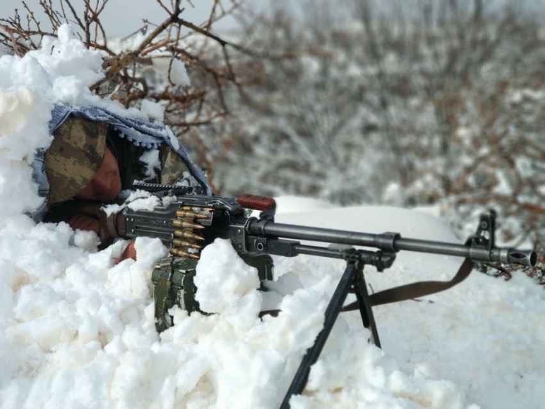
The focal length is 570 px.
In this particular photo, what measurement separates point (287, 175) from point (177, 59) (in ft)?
23.4

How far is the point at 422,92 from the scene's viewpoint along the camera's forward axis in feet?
34.0

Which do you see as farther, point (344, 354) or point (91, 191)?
point (91, 191)

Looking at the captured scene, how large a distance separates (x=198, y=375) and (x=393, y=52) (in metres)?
9.88

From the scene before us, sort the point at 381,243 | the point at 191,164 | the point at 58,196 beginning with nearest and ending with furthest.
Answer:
1. the point at 381,243
2. the point at 58,196
3. the point at 191,164

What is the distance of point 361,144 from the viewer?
10571 mm

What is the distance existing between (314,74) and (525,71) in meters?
3.79

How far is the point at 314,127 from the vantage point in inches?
411

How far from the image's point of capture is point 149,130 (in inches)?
107

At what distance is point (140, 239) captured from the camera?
2.07m

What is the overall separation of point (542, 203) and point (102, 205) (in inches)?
248

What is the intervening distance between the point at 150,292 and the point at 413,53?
31.1 ft

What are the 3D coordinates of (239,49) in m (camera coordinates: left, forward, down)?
(0.23, 3.94, -1.08)

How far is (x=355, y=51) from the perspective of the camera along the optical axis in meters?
10.7

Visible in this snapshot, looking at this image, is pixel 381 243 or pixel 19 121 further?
pixel 19 121

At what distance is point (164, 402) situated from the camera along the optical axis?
1.67 m

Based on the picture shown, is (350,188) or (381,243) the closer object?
(381,243)

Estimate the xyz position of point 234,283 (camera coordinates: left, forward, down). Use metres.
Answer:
(0.12, 1.79, 0.25)

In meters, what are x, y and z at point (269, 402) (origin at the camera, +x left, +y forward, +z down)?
(0.01, 1.57, 0.55)

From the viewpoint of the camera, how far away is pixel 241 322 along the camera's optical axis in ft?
5.79

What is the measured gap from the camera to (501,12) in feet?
34.5

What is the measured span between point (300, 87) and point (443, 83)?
257 cm

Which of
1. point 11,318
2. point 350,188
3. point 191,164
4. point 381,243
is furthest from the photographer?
point 350,188
